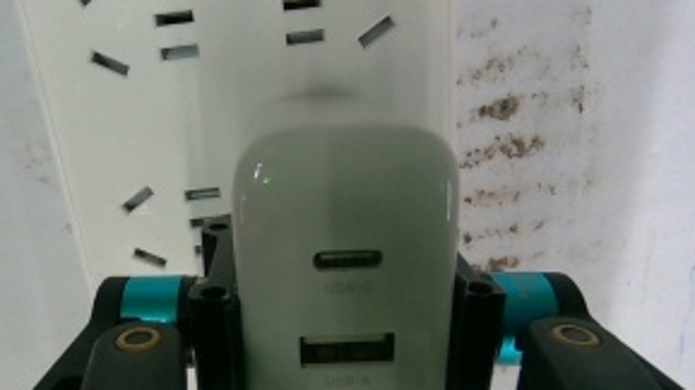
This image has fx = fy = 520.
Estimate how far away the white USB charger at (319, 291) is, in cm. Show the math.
Real size ~ 3.2 cm
Edge pixels: (239, 291), (450, 291)
Apparent size = 450 - 239 = 211 px
Depth = focal length * real size / apparent size = 520 * 3.2 / 211 = 7.9 cm
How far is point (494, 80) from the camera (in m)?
0.14
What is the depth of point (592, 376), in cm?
6.5
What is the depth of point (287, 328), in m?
0.08
